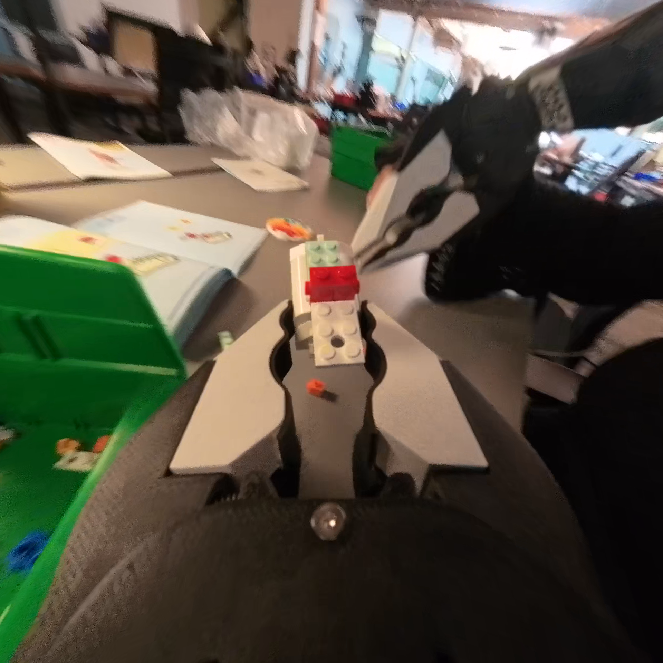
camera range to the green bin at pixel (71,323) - 0.113 metres
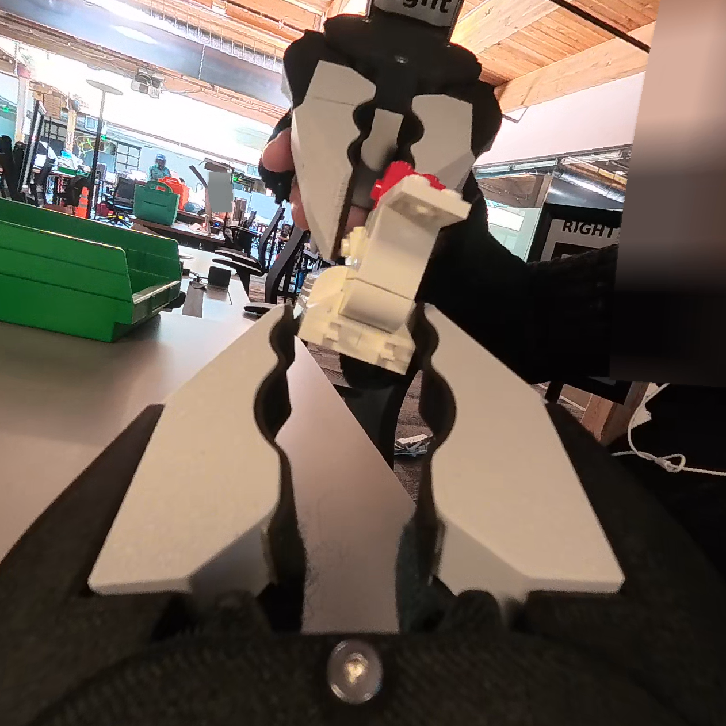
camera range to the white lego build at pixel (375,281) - 0.119 metres
